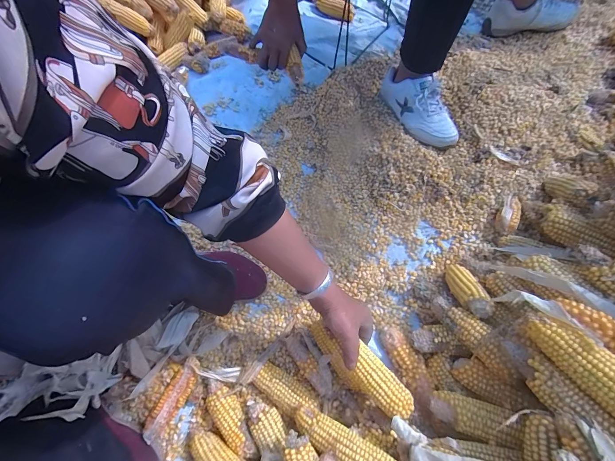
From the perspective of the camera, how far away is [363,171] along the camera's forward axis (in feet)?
2.212

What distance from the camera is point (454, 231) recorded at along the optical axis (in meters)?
0.635

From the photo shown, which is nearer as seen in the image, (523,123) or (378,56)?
(523,123)

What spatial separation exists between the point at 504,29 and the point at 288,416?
121.0 centimetres

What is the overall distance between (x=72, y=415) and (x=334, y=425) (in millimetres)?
380

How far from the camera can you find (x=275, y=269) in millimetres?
401

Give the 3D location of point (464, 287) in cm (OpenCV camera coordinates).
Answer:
(26.4, 9.7, 50.0)

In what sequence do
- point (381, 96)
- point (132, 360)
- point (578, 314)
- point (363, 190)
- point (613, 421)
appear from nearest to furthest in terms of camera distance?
point (613, 421)
point (578, 314)
point (132, 360)
point (363, 190)
point (381, 96)

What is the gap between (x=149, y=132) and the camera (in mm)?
207

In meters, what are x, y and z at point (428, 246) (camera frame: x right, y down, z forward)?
(0.257, 0.033, 0.631)

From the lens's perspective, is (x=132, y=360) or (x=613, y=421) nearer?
(x=613, y=421)

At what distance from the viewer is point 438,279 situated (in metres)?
0.589

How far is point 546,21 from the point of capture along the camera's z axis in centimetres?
89.8

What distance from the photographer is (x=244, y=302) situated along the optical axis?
60.8cm

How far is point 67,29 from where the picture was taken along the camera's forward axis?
0.150 meters

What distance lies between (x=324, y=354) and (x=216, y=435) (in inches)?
8.99

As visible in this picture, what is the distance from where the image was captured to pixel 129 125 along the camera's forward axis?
19.3 cm

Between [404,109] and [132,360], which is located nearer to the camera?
[132,360]

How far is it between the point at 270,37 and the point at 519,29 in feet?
2.630

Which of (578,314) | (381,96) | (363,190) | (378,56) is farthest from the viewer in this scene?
(378,56)

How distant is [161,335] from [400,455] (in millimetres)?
432

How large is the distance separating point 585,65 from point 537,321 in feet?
3.111

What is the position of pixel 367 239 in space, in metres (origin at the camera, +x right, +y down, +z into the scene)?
(0.131, 0.019, 0.647)
